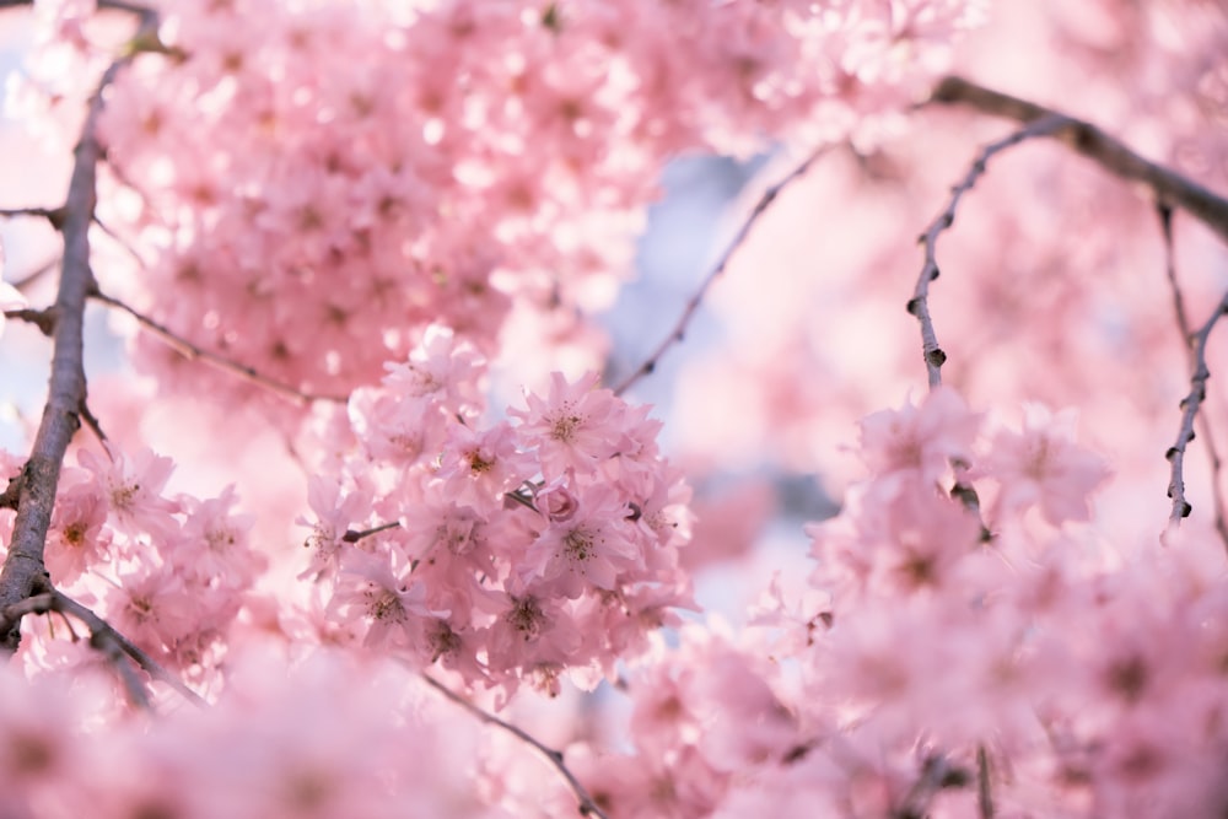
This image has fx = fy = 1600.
Q: What distance separates the cherry blossom cluster at (497, 526) from the pink flower at (1044, 467) in centimeters?
A: 15.8
Q: Tell me the distance from the camera to the point at (962, 12). I need it in centimeters.
A: 64.6
Q: what is distance of the cherry blossom cluster at (497, 526) to the camera
I need it in centimeters.
A: 47.4
Q: camera to the pink flower at (1044, 467) distance pls
I need it in centimeters.
A: 44.0
Q: which is nearer, the point at (170, 522) or the point at (1189, 582)
A: point at (1189, 582)
